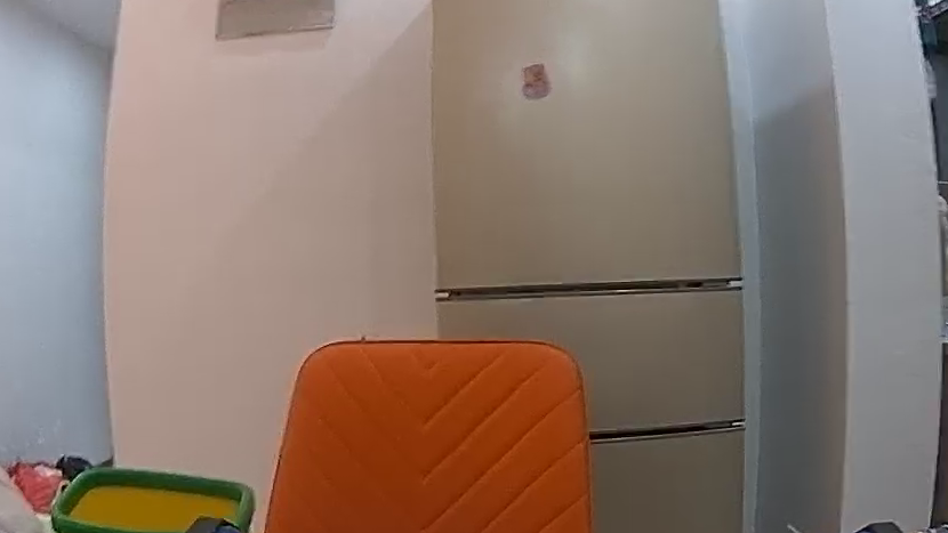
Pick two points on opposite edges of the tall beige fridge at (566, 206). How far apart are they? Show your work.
Actual size: about 50.2 cm
Opposite edges: (436, 210), (735, 203)
Apparent size = sqrt((735 - 436)^2 + (210 - 203)^2) = 299 px
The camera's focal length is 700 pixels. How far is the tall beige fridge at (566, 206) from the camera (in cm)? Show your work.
Depth = focal length * actual size / apparent size = 700 * 50.2 / 299 = 117.5 cm
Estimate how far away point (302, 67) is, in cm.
157.3
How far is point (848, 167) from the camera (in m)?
1.245
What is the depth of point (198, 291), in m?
1.572
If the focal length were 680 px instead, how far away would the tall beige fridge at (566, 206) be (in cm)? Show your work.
Depth = focal length * actual size / apparent size = 680 * 50.2 / 299 = 114.2 cm
